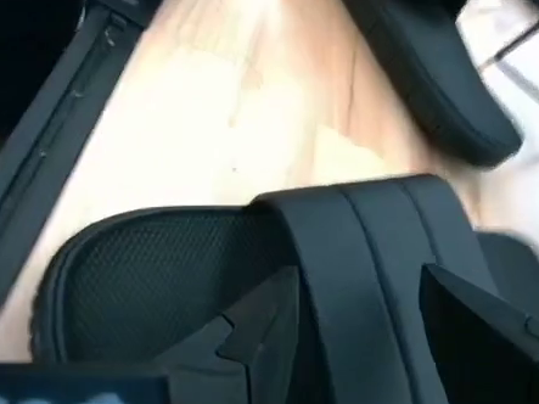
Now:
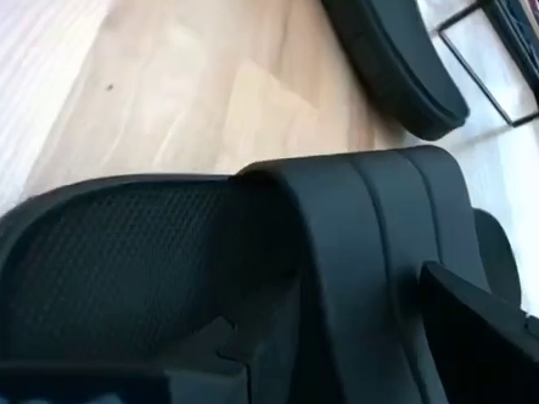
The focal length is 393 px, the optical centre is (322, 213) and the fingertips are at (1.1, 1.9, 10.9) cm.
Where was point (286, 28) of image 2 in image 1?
[352, 96]
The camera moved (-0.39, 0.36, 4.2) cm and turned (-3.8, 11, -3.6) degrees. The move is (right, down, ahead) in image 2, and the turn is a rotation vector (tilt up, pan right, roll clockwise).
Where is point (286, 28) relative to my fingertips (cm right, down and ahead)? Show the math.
In image 1: (352, 96)
Lens distortion: small
Without the rotation = (352, 96) rotated by (3.8, -11, 3.6) degrees = (284, 66)
Disparity in y = 66 - 28 = 38 px
Pixels from centre = 66 - 213 = -147 px
Depth = (focal length · move down - pixels from centre · move ahead) / disparity = (393 · 0.36 - (-147) · 4.2) / 38 = (141.48 - (-617.4)) / 38 = 758.88 / 38 = 20.0 cm
Right of the camera = (x - centre x) · depth / focal length = (286 - 322) · 20.0 / 393 = -1.8 cm
Down from the camera = (y - centre y) · depth / focal length = (28 - 213) · 20.0 / 393 = -9.4 cm
Offset = (right, down, depth) - fingertips = (-1.8, -9.4, 20.0) - (1.1, 1.9, 10.9) = (-2.9, -11.3, 9.1) cm
If I closed now, would that point be between the fingertips? no
